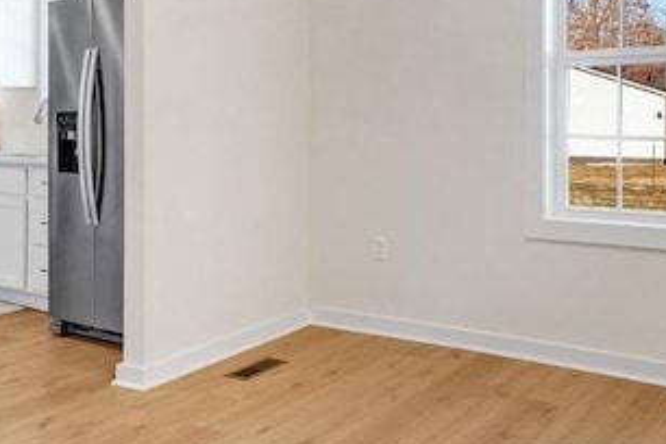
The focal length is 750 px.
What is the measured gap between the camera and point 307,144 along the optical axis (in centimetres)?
434

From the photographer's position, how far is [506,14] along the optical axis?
3.50 m

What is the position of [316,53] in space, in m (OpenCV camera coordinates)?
(-0.09, -0.96, 4.25)

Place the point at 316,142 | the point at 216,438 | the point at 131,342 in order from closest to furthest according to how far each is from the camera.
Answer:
the point at 216,438, the point at 131,342, the point at 316,142

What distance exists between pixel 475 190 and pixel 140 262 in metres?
1.61

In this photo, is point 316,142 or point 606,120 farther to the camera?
point 316,142

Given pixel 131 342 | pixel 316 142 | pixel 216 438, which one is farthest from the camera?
pixel 316 142

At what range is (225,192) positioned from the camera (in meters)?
3.86

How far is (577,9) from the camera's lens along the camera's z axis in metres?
3.42

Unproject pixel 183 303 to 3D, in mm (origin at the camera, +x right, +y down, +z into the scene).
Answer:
(-681, 370, 3691)

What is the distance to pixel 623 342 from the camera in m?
3.32

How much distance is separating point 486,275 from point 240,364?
4.15ft

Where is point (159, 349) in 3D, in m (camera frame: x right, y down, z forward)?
(-0.76, 0.56, 3.58)

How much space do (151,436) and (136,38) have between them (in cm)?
167

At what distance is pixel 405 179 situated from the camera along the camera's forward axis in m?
3.97

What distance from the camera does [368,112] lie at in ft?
13.4

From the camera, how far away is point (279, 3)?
4056mm

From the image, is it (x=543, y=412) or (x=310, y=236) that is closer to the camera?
(x=543, y=412)

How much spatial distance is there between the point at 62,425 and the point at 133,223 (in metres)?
0.88

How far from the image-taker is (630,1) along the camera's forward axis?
3266 millimetres

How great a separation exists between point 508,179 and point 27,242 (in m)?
3.04

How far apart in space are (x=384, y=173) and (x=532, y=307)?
107cm

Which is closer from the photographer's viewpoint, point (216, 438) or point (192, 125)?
point (216, 438)
